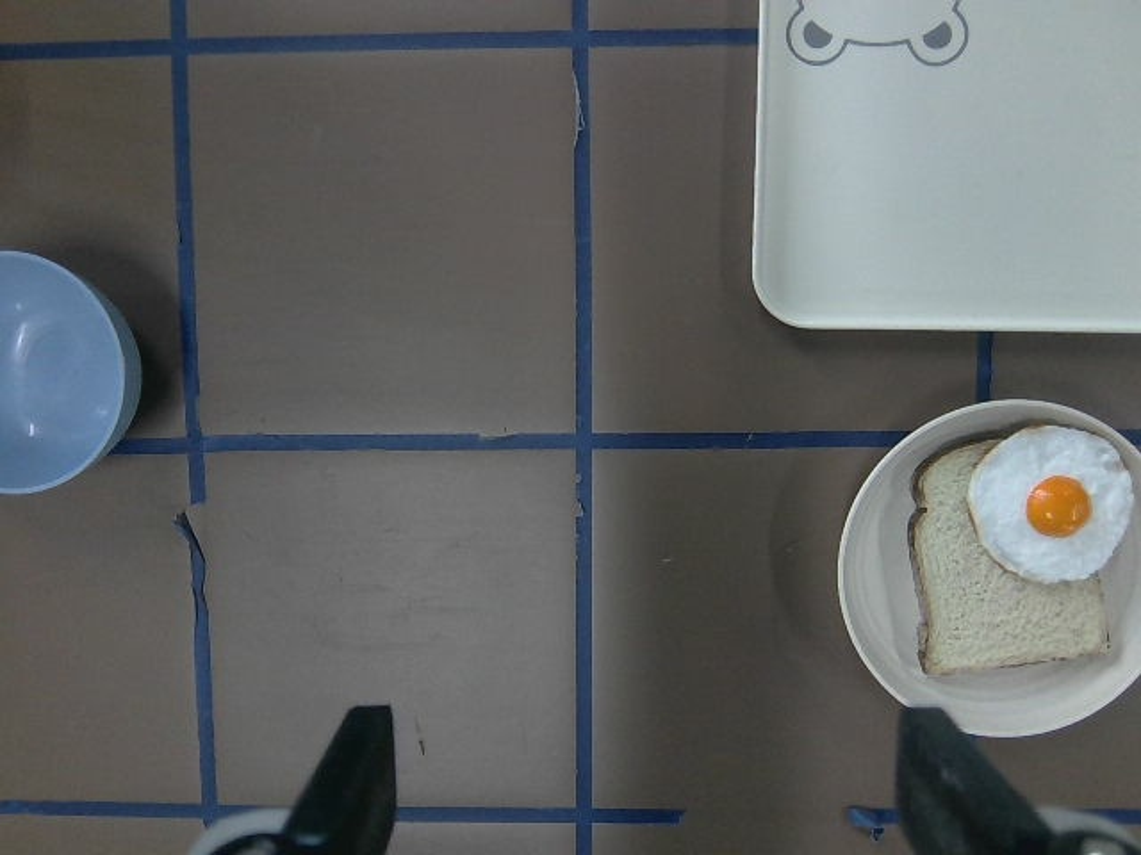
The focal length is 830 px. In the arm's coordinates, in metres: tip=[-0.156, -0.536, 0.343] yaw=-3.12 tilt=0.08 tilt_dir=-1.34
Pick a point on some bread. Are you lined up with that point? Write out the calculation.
Bread: pixel (988, 618)
Where the gripper would land: (610, 506)
Error right in the picture ≈ 0.220 m
Error up in the picture ≈ -0.068 m
Picture right, in the arm's axes = (cos(yaw), sin(yaw)) = (cos(-3.12), sin(-3.12)) = (-1.000, -0.022)
Picture up, in the arm's axes = (-sin(yaw), cos(yaw)) = (0.022, -1.000)
Move = error right * picture right + error up * picture up = 0.220 * (-1.000, -0.022) + (-0.068) * (0.022, -1.000) = (-0.221, 0.063) m
New position = tip + move = (-0.156, -0.536) + (-0.221, 0.063) = (-0.377, -0.473) m
Distance to move = sqrt((-0.221)^2 + 0.063^2) = 0.230 m
Lined up (within 0.02 m)? 0.230 >= 0.02, so no
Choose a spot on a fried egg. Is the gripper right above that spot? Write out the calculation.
Fried egg: pixel (1052, 488)
Where the gripper would land: (610, 506)
Error right in the picture ≈ 0.250 m
Error up in the picture ≈ 0.010 m
Picture right, in the arm's axes = (cos(yaw), sin(yaw)) = (cos(-3.12), sin(-3.12)) = (-1.000, -0.022)
Picture up, in the arm's axes = (-sin(yaw), cos(yaw)) = (0.022, -1.000)
Move = error right * picture right + error up * picture up = 0.250 * (-1.000, -0.022) + 0.010 * (0.022, -1.000) = (-0.250, -0.015) m
New position = tip + move = (-0.156, -0.536) + (-0.250, -0.015) = (-0.406, -0.551) m
Distance to move = sqrt((-0.250)^2 + (-0.015)^2) = 0.250 m
Lined up (within 0.02 m)? 0.250 >= 0.02, so no
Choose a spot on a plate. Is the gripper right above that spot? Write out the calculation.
Plate: pixel (1027, 699)
Where the gripper would land: (610, 506)
Error right in the picture ≈ 0.247 m
Error up in the picture ≈ -0.118 m
Picture right, in the arm's axes = (cos(yaw), sin(yaw)) = (cos(-3.12), sin(-3.12)) = (-1.000, -0.022)
Picture up, in the arm's axes = (-sin(yaw), cos(yaw)) = (0.022, -1.000)
Move = error right * picture right + error up * picture up = 0.247 * (-1.000, -0.022) + (-0.118) * (0.022, -1.000) = (-0.250, 0.113) m
New position = tip + move = (-0.156, -0.536) + (-0.250, 0.113) = (-0.406, -0.423) m
Distance to move = sqrt((-0.250)^2 + 0.113^2) = 0.274 m
Lined up (within 0.02 m)? 0.274 >= 0.02, so no
